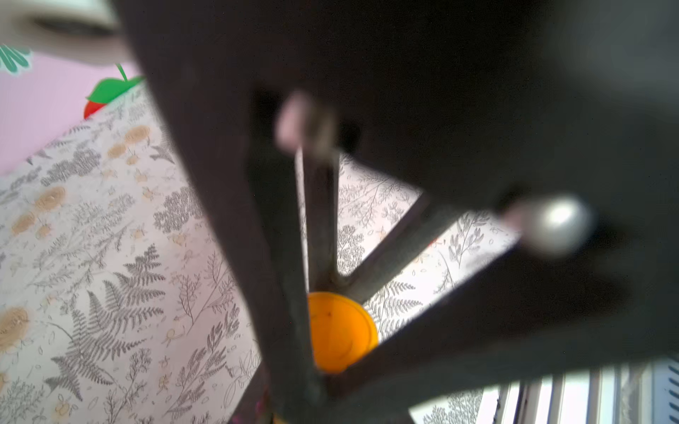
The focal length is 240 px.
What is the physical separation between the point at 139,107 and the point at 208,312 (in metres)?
0.402

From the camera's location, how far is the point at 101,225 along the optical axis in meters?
0.324

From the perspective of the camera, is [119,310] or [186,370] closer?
[186,370]

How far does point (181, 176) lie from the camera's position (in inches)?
14.22

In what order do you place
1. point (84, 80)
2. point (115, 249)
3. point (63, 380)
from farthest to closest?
point (84, 80) > point (115, 249) > point (63, 380)

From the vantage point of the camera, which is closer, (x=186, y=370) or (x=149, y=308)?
(x=186, y=370)

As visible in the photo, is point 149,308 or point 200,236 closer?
point 149,308

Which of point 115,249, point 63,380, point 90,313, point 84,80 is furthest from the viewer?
point 84,80

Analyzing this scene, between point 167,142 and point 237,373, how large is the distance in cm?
35.5

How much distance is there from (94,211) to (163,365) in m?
0.242

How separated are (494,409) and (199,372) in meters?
0.287

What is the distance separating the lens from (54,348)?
0.831 feet

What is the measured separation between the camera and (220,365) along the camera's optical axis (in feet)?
0.797

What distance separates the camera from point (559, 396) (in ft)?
0.745

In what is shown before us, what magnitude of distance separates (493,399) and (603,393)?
0.105 meters

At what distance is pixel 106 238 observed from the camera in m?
0.314

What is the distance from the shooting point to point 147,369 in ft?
0.797

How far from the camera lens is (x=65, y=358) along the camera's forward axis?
0.816 feet

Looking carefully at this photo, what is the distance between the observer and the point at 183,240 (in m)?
0.309

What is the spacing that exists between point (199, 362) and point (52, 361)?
15.8 centimetres

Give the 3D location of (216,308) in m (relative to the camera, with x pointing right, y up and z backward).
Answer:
(-0.130, -0.094, -0.268)

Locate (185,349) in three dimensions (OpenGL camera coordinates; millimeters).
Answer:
(-153, -128, -250)

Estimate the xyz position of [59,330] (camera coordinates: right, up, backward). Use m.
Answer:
(-0.301, -0.114, -0.262)
